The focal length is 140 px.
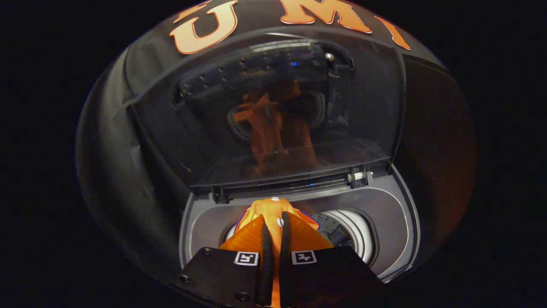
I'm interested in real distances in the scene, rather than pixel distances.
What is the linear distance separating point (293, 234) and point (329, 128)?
0.12 m

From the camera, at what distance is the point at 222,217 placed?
7.92 inches

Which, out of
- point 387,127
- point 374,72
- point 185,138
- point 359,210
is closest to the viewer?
point 374,72

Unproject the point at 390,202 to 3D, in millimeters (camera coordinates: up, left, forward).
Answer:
(-69, -159, 138)

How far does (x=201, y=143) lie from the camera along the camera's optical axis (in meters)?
0.16

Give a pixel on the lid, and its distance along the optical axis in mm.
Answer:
(376, 107), 120 mm

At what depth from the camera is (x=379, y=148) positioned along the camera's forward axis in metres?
0.15

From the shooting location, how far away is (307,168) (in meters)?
0.17

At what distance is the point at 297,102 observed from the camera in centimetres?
12.8

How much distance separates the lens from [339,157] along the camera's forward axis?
0.527ft

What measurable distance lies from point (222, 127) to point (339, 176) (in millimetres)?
165

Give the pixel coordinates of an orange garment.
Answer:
(269, 210)

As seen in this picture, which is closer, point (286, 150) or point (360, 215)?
point (286, 150)

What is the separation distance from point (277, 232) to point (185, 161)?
0.573 ft

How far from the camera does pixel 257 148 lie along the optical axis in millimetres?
163

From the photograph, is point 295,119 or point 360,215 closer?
point 295,119

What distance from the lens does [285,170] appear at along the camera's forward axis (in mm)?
175

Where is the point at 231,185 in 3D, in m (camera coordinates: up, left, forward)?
(-0.042, 0.065, 0.192)

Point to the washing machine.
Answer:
(397, 231)

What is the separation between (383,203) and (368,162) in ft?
0.25
